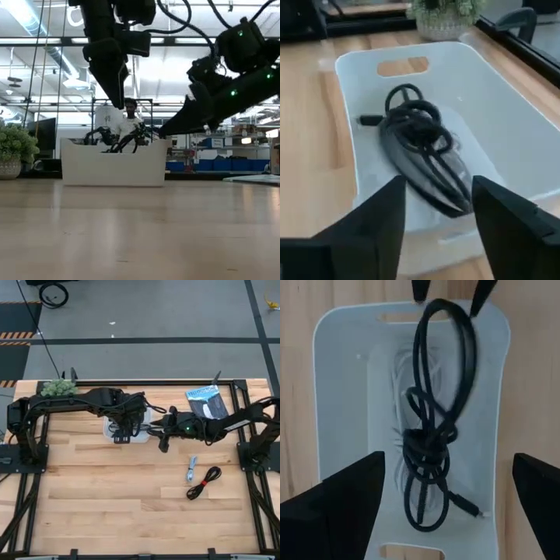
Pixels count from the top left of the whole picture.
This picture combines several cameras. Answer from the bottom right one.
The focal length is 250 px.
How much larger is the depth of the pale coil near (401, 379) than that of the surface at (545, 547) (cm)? 17cm
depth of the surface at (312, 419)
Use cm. 28cm
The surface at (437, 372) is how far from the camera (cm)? 24cm
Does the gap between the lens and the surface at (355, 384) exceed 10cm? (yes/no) yes
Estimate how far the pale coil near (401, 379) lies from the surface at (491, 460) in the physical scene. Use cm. 12cm
